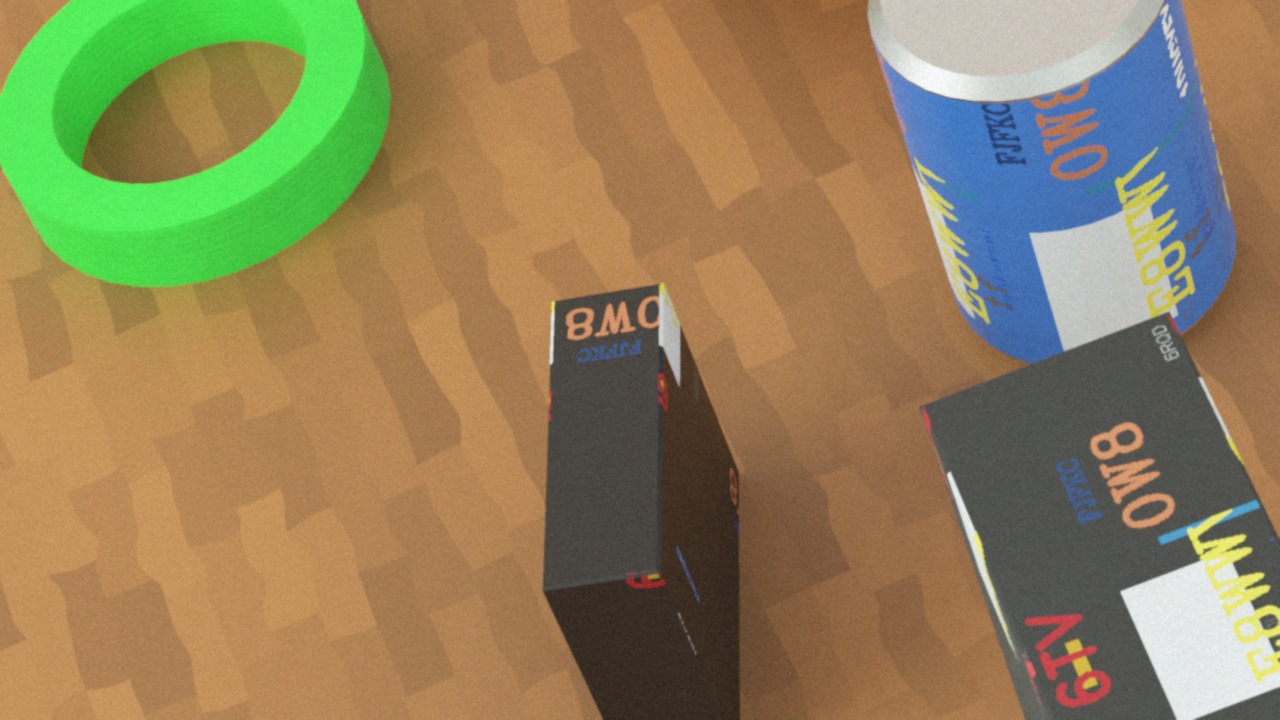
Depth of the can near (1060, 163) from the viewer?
approximately 101.3 cm
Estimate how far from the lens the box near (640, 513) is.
approximately 98.3 cm
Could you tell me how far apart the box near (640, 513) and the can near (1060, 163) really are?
approximately 13.3 cm
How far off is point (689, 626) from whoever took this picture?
approximately 99.4 cm
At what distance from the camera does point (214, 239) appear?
approximately 116.7 cm
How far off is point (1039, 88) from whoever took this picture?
approximately 99.4 cm
